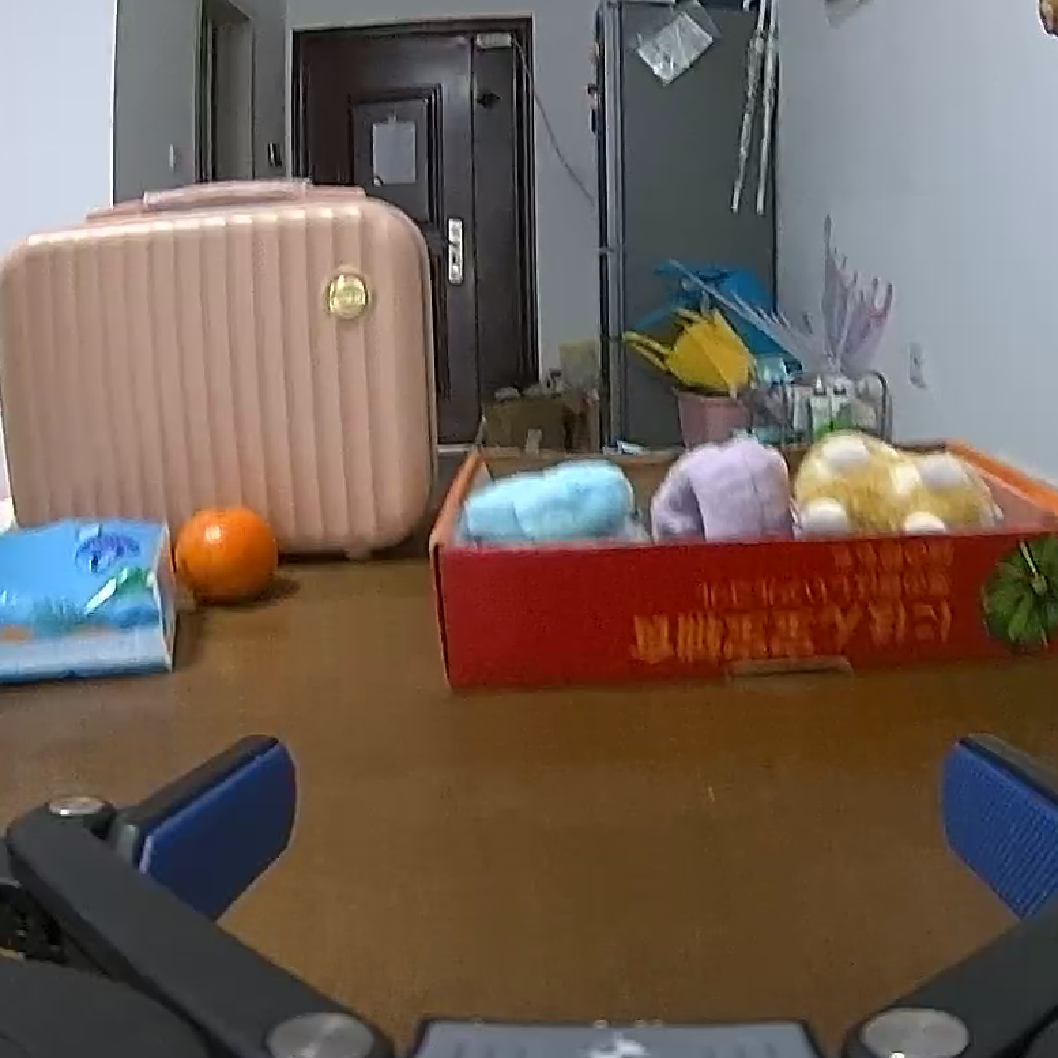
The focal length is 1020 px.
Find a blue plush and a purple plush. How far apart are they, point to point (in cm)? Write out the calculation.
Blue plush: at (578, 501), depth ≈ 49.0 cm
Purple plush: at (730, 489), depth ≈ 52.4 cm
Difference across the image ≈ 7.7 cm
Depth difference = 52.4 - 49.0 = 3.4 cm
Straight-line distance = sqrt(difference across the image^2 + depth difference^2) = sqrt(7.7^2 + 3.4^2) = 8.4 cm
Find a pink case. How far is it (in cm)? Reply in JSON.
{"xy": [192, 347], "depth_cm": 61.6}
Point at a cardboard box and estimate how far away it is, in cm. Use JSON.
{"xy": [571, 613], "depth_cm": 46.0}
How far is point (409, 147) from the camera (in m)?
4.706
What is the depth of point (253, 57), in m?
3.898
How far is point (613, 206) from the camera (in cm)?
318.1
